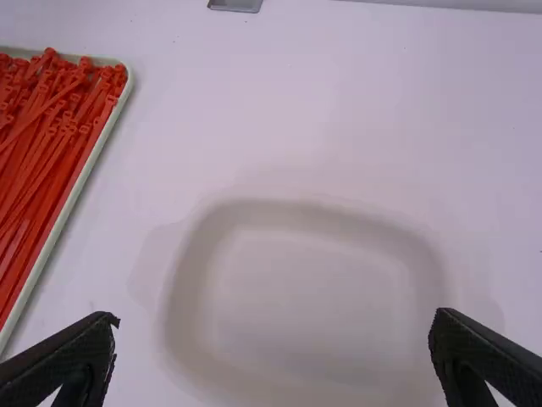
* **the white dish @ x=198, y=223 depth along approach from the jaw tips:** 151 mm
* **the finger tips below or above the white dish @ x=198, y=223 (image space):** below
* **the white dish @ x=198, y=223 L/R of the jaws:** left
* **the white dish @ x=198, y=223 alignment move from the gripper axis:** left 57 mm, then down 48 mm
